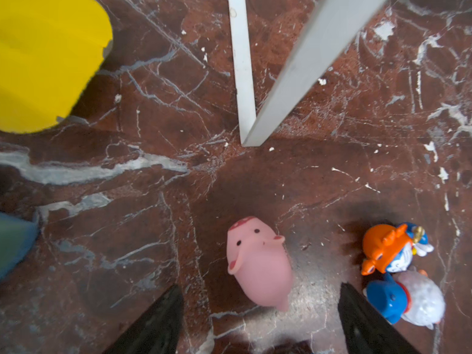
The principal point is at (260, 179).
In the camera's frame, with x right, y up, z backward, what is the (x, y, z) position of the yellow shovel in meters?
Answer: (-0.113, 0.066, -0.104)
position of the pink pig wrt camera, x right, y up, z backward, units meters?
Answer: (-0.001, -0.040, -0.107)
